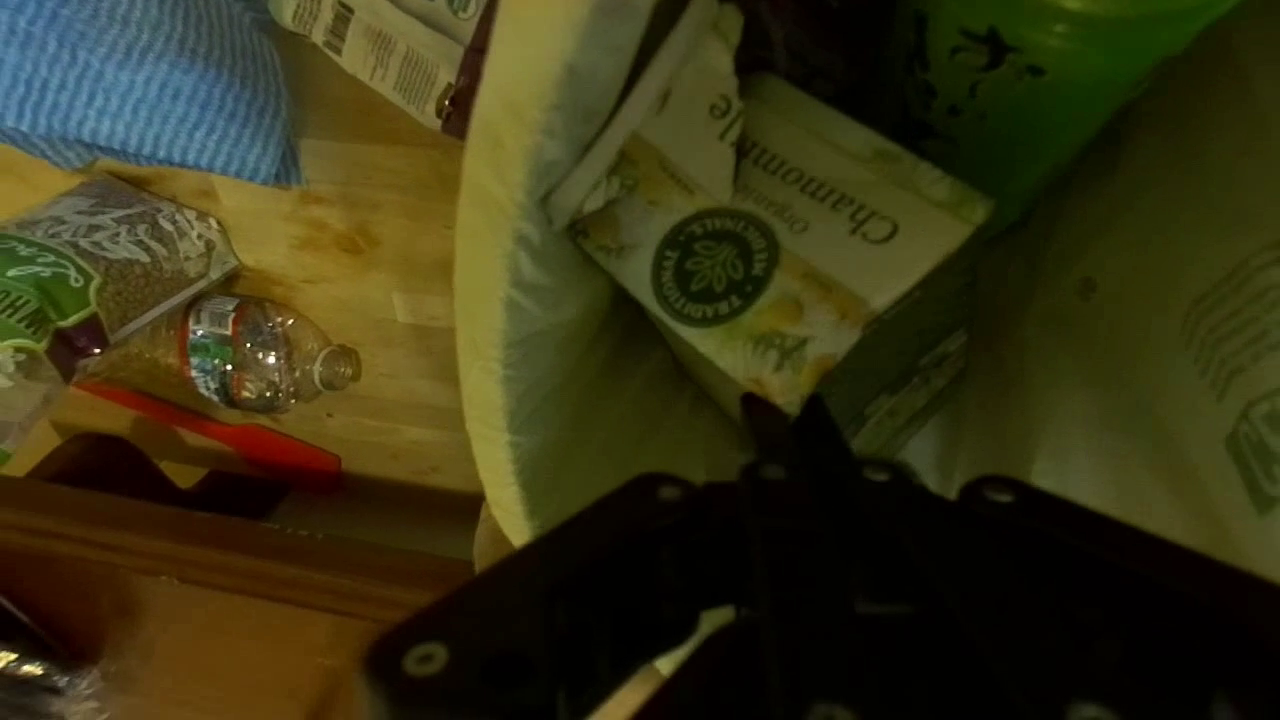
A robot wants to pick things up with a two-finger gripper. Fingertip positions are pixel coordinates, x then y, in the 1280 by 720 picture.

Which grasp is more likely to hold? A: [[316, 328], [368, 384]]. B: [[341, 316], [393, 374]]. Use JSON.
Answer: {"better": "A", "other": "misses"}

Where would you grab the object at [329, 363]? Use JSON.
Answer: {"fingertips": [[315, 328], [375, 381]]}

